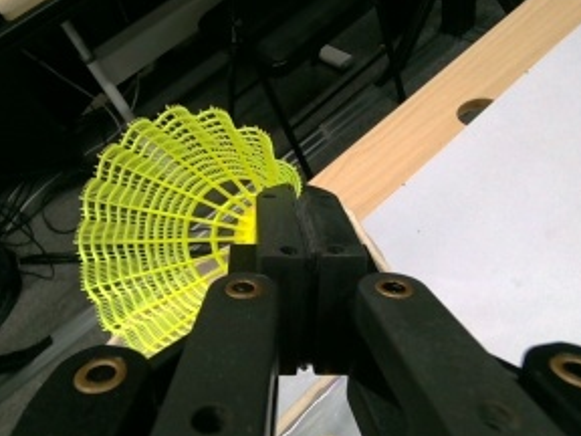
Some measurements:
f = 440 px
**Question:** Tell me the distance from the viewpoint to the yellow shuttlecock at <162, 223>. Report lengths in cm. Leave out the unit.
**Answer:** 16.8

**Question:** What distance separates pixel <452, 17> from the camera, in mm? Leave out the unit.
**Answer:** 1521

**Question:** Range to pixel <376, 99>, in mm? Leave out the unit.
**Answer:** 1492

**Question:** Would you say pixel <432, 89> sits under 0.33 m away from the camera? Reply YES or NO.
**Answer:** NO

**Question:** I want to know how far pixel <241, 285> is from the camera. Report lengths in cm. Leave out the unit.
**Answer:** 7.8

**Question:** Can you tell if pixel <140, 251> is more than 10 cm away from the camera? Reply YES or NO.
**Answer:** YES

